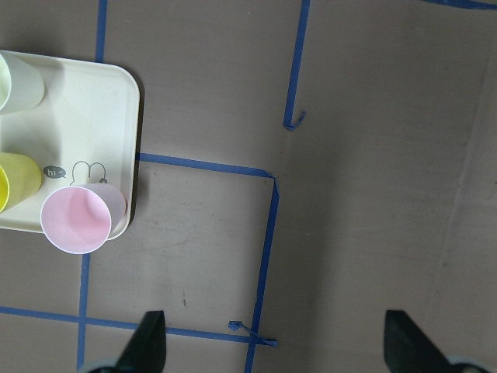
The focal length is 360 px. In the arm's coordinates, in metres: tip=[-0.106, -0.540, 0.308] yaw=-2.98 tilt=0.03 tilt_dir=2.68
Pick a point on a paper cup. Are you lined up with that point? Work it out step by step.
Paper cup: at (80, 215)
Going straight down, the gripper lands at: (256, 200)
Gap right in the picture ≈ -0.221 m
Gap up in the picture ≈ -0.011 m
Picture right, in the arm's axes = (cos(yaw), sin(yaw)) = (cos(-2.98), sin(-2.98)) = (-0.987, -0.161)
Picture up, in the arm's axes = (-sin(yaw), cos(yaw)) = (0.161, -0.987)
Move = gap right × picture right + gap up × picture up = -0.221 × (-0.987, -0.161) + (-0.011) × (0.161, -0.987) = (0.216, 0.046) m
New position = tip + move = (-0.106, -0.540) + (0.216, 0.046) = (0.110, -0.494) m
Length of the move = √(0.216² + 0.046²) = 0.221 m
Lined up (within 0.02 m)? 0.221 ≥ 0.02, so no
